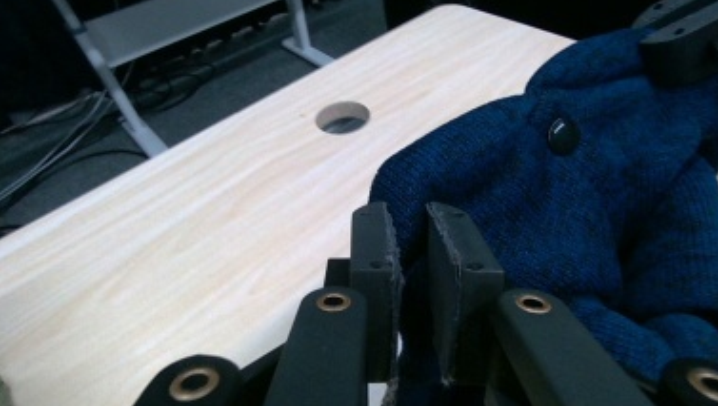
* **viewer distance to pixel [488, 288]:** 7.1 cm.
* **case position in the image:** Case not found.
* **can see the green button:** 0.
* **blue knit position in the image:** [625, 203]
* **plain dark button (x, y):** [564, 134]
